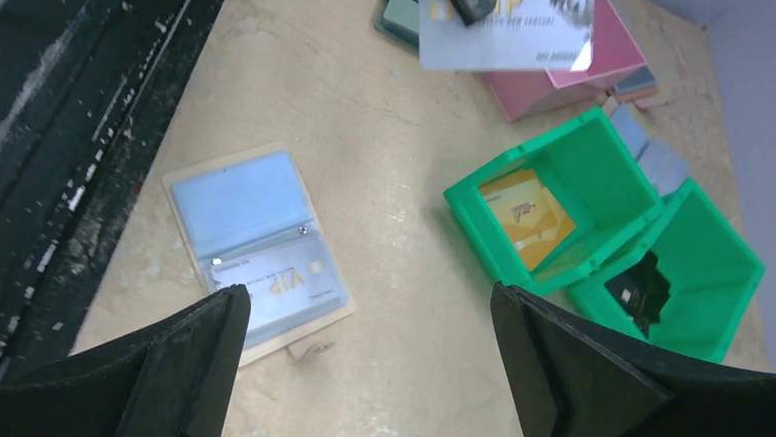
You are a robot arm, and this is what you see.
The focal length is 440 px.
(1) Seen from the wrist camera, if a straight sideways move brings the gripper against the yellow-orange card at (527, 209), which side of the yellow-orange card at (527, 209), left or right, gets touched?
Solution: Left
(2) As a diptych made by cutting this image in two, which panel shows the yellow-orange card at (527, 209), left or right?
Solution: Right
